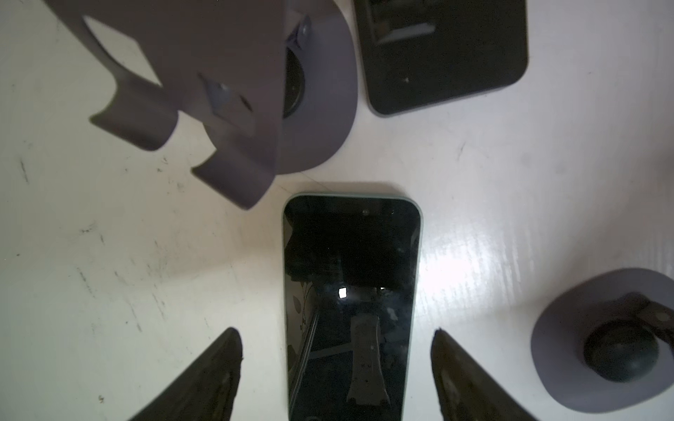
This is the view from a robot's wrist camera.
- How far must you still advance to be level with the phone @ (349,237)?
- approx. 4.3 centimetres
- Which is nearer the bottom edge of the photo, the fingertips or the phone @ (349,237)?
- the fingertips
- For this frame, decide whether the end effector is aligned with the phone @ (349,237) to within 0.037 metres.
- yes
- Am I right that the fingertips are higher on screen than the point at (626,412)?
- yes
